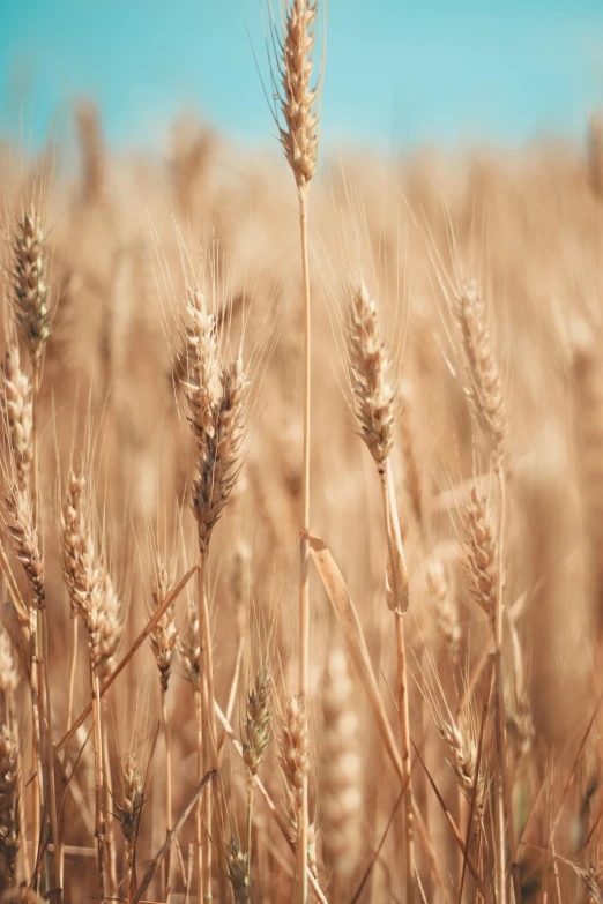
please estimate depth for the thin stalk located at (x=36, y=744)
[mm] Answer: 433 mm.
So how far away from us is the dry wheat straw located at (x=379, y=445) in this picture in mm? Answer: 370 mm.
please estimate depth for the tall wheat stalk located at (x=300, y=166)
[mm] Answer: 382 mm.
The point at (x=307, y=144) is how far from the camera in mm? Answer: 382 mm.
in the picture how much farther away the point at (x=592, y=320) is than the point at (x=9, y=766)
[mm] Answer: 163 mm.
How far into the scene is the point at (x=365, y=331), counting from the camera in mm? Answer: 384 mm.
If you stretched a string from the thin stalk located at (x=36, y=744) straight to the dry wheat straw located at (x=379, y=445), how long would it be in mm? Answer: 256 mm.
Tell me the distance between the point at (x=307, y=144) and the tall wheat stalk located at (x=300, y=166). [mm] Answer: 12 mm.
